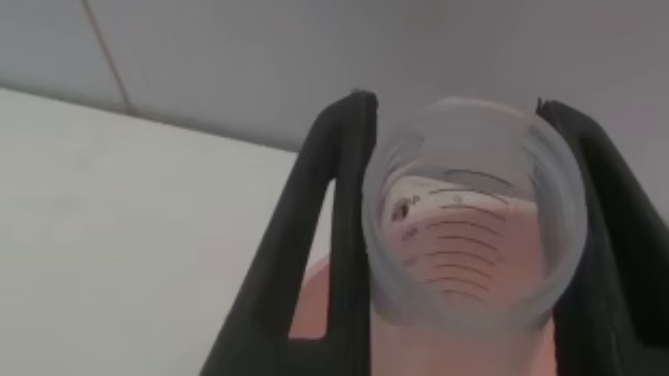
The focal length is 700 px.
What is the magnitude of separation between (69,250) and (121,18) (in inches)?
4.23

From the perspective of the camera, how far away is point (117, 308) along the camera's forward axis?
1.000 ft

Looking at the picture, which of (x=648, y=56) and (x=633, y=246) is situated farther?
(x=648, y=56)

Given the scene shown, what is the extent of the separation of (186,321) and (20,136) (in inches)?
5.95

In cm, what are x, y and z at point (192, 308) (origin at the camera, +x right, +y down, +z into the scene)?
(-5.8, 5.0, 30.2)

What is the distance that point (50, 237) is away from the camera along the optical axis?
0.332m

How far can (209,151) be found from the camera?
356 millimetres

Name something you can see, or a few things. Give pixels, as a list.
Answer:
- tube (474, 215)

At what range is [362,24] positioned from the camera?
274 mm

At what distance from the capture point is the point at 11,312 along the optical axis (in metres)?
0.308

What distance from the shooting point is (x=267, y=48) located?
0.304m

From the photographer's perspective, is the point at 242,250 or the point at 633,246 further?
the point at 242,250

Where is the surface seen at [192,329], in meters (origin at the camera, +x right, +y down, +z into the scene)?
(-0.057, 0.058, 0.296)

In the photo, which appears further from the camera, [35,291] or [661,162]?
[35,291]

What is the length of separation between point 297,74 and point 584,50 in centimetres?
12.5

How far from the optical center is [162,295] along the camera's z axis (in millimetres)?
307

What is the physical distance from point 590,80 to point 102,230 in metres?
0.225

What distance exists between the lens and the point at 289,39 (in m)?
0.296
